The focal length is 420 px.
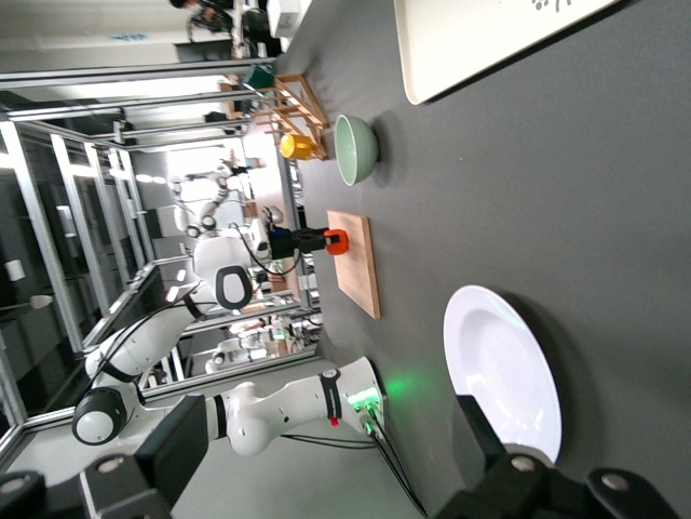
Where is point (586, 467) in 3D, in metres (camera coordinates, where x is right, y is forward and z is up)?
(0.237, 0.413, -0.206)

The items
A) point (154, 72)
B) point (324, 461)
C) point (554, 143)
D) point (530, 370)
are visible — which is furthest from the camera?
point (154, 72)

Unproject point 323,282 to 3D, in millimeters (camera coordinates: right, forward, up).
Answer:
(-99, 1593, -82)

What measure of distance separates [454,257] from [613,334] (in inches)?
10.29

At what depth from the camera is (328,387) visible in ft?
3.54

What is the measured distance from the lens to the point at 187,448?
0.14 meters

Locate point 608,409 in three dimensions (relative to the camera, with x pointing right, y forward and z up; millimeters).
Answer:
(233, 373, -133)

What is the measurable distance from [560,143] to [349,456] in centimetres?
100.7

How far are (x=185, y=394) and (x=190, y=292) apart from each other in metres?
0.80

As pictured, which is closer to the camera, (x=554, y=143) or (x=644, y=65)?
(x=644, y=65)

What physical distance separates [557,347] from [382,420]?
75.0cm

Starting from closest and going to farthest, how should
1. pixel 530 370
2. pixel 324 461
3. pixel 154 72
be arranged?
pixel 530 370, pixel 324 461, pixel 154 72

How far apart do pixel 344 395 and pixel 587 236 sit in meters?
0.83

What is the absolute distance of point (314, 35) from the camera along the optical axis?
105.8 cm

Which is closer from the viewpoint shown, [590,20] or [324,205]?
[590,20]

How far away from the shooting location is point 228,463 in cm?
115.2

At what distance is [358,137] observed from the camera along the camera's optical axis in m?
0.76

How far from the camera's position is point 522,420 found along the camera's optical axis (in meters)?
0.48

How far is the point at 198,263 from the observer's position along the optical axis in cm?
95.4

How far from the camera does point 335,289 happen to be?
4.644 ft

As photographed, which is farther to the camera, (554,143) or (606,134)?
(554,143)

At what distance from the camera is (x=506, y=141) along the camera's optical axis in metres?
0.44

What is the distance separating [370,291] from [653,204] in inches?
27.54
